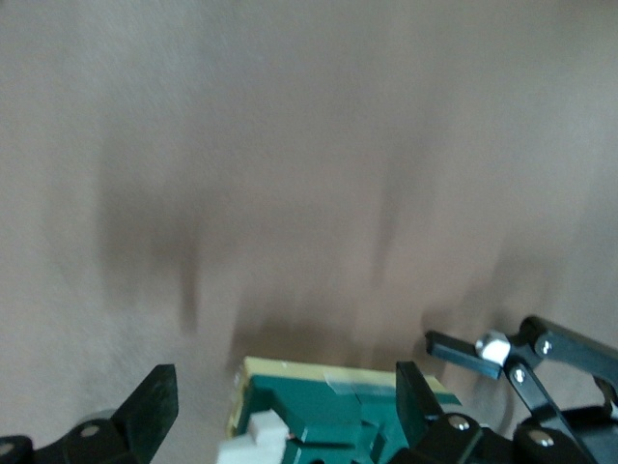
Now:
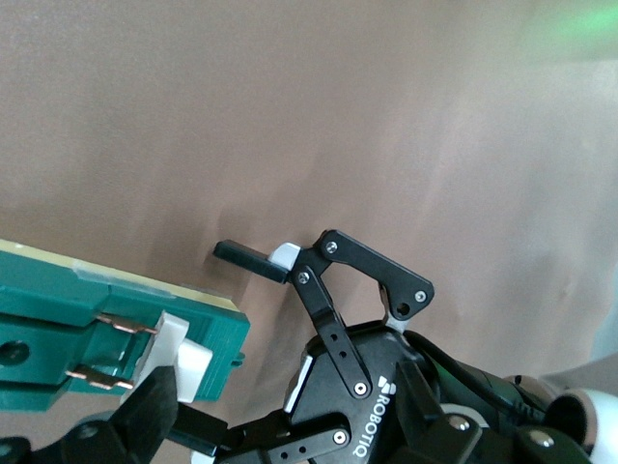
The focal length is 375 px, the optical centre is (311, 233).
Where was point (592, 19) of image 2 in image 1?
out of view
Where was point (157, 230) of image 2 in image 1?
[375, 332]
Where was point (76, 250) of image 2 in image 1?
[319, 358]
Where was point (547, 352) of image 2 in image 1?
out of view
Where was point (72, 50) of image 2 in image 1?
[309, 209]
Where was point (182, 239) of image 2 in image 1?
[394, 335]
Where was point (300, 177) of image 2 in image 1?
[491, 261]
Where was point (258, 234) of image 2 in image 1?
[455, 319]
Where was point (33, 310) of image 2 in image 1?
[325, 437]
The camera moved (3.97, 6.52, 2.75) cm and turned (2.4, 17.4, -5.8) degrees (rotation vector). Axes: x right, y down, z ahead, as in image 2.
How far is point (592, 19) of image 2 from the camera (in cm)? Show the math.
Same point in image 1: out of view, so can't triangulate
Depth ~ 33.4 cm
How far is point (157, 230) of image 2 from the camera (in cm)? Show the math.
Same point in image 1: (375, 332)
Lens distortion: small
Corrected for the turn = (375, 332) rotated by (-2.4, -17.4, 5.8) degrees = (249, 349)
Parallax in y = 349 - 230 = 119 px
Pixels from centre = 349 - 233 = 116 px
Depth = (focal length * move down - pixels from centre * move ahead) / parallax = (375 * 6.52 - 116 * 2.75) / 119 = (2445 - 319) / 119 = 2126 / 119 = 17.9 cm
